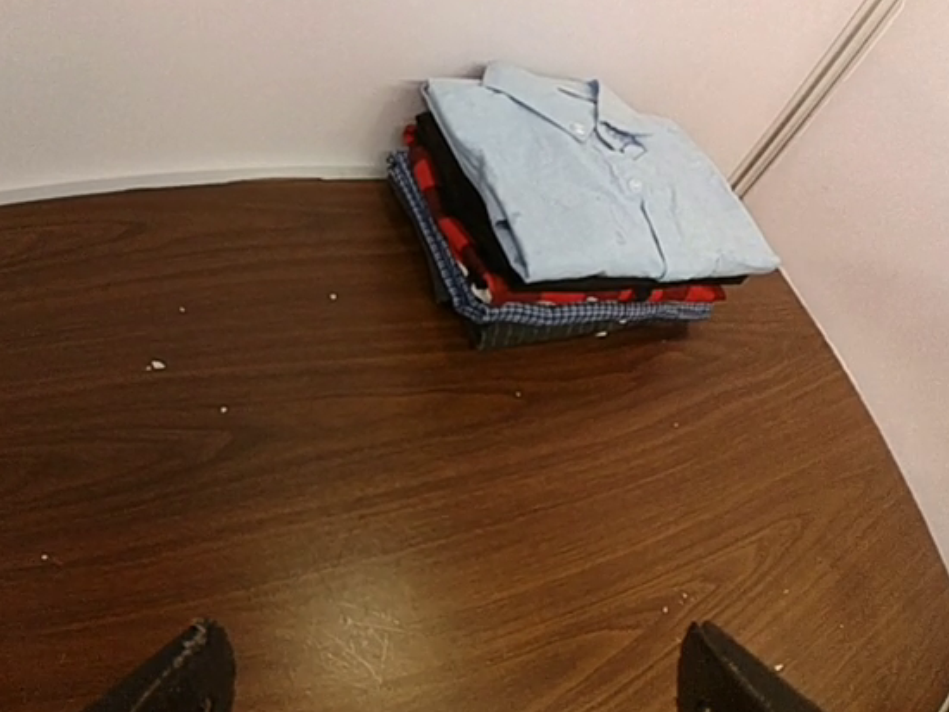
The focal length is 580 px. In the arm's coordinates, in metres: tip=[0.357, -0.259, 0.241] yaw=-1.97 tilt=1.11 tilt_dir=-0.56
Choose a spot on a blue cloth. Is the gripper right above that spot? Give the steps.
Blue cloth: pixel (597, 188)
Going straight down, the gripper lands at: (316, 710)
Gap right in the image ≈ 0.139 m
Gap up in the image ≈ 0.328 m
Image right, in the arm's axes = (cos(yaw), sin(yaw)) = (cos(-1.97), sin(-1.97)) = (-0.389, -0.921)
Image up, in the arm's axes = (-sin(yaw), cos(yaw)) = (0.921, -0.389)
Move = gap right × image right + gap up × image up = 0.139 × (-0.389, -0.921) + 0.328 × (0.921, -0.389) = (0.248, -0.256) m
New position = tip + move = (0.357, -0.259) + (0.248, -0.256) = (0.605, -0.515) m
Distance to move = √(0.248² + (-0.256)²) = 0.356 m
Lined up (within 0.02 m)? 0.356 ≥ 0.02, so no
